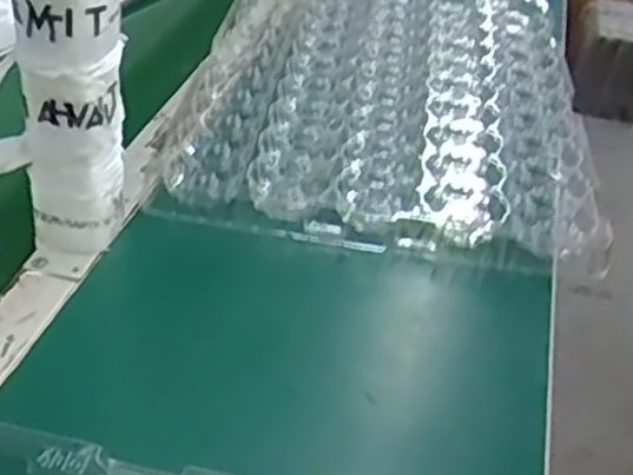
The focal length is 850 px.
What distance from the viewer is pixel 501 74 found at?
0.825 m

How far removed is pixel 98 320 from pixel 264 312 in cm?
12.4

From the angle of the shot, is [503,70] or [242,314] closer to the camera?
[242,314]

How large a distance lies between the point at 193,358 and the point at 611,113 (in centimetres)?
236.6

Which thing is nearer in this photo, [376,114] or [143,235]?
[143,235]

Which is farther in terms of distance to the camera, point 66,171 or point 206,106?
point 206,106

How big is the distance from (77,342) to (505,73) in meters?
0.481

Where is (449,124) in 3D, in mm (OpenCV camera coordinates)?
(117, -100, 749)

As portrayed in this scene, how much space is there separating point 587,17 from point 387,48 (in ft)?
6.022

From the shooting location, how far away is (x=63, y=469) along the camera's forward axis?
413 mm

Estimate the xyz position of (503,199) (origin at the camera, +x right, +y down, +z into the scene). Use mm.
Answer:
(141, -28, 641)

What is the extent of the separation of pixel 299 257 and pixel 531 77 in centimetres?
38.7

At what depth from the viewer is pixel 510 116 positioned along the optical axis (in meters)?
0.772

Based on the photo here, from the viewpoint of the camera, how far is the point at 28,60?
486 mm

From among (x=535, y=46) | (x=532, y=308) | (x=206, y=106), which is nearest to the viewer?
(x=532, y=308)

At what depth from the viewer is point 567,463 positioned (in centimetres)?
148.8

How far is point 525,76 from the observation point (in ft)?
2.830

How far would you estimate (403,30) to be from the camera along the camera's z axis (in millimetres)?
885

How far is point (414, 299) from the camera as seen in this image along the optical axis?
23.42 inches

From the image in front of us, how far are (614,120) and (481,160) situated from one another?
2.150 meters

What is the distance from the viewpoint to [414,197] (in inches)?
25.33

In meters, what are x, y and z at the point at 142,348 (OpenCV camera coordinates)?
(-0.128, 0.081, 0.630)

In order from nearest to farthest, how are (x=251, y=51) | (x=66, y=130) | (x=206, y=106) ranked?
(x=66, y=130) < (x=206, y=106) < (x=251, y=51)
